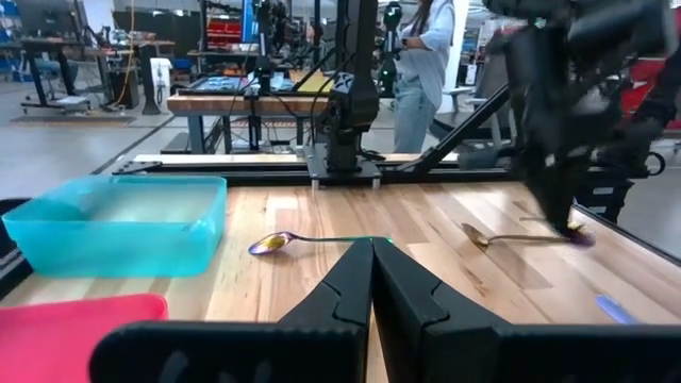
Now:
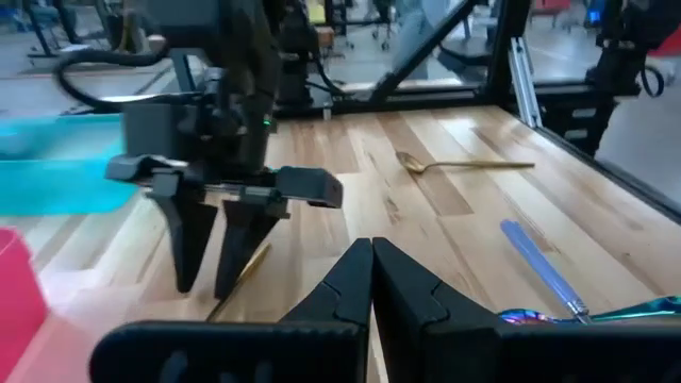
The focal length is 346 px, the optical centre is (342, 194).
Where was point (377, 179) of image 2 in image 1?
[448, 250]
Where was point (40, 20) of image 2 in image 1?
[41, 72]
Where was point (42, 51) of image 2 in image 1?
[36, 101]
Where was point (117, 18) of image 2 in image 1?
[118, 75]
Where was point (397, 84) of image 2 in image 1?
[442, 157]
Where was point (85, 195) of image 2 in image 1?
[173, 257]
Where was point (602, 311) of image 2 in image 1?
out of view
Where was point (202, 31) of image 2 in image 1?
moved
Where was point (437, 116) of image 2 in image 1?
[478, 190]
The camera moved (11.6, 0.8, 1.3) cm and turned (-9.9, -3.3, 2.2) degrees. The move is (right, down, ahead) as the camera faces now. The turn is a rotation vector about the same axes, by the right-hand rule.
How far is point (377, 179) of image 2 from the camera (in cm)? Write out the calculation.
Match in image 1: (448, 250)
Lens distortion: small
Without the rotation = (448, 250) rotated by (9.9, 3.3, -2.2) degrees = (470, 186)
Shift in x = 470 - 377 = 93 px
Pixels from centre = 470 - 342 = 128 px
Depth = (focal length × move right - pixels from centre × move ahead) / shift = (346 × 11.6 - 128 × 1.3) / 93 = (4013.6 - 166.4) / 93 = 3847.2 / 93 = 41.4 cm
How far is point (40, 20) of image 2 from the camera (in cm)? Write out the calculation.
Match in image 1: (41, 72)
Lens distortion: small
Without the rotation = (41, 72) rotated by (9.9, 3.3, -2.2) degrees = (48, 20)
Shift in x = 48 - 40 = 8 px, too small to triangulate
Estimated depth ≈ 450.3 cm
